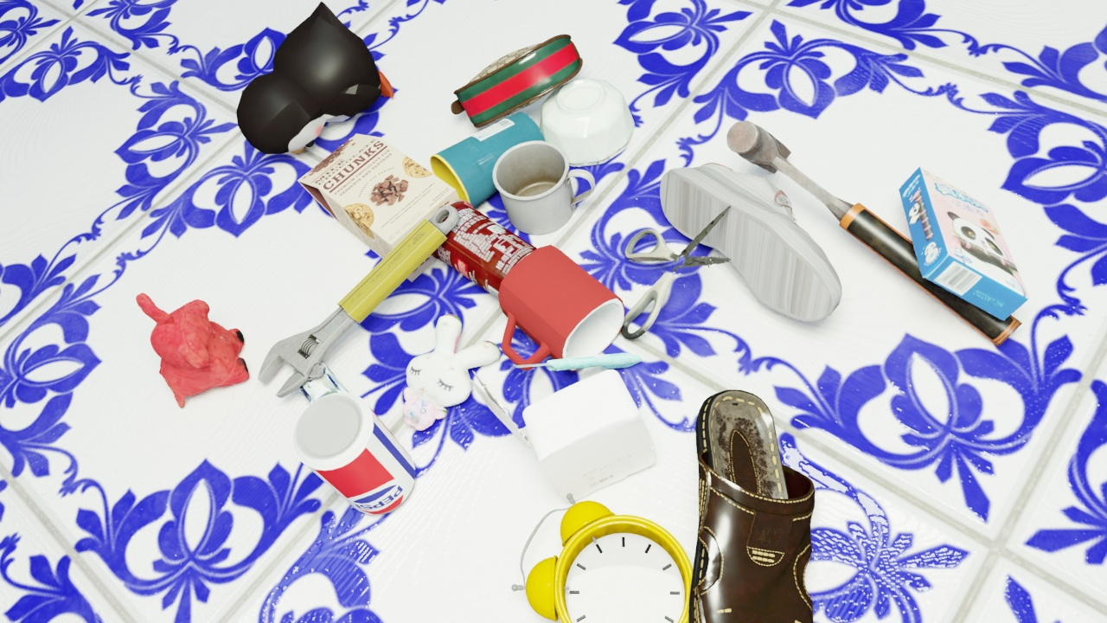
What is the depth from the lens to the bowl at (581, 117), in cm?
94.3
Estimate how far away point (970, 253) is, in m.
0.715
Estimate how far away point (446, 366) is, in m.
0.778
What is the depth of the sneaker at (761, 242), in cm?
78.8
